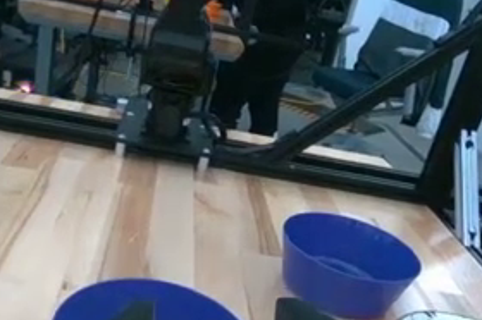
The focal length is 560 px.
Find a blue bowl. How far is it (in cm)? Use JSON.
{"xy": [346, 253], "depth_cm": 55.1}
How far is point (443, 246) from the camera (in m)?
0.653
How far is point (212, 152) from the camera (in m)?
0.746
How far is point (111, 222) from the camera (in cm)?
56.1
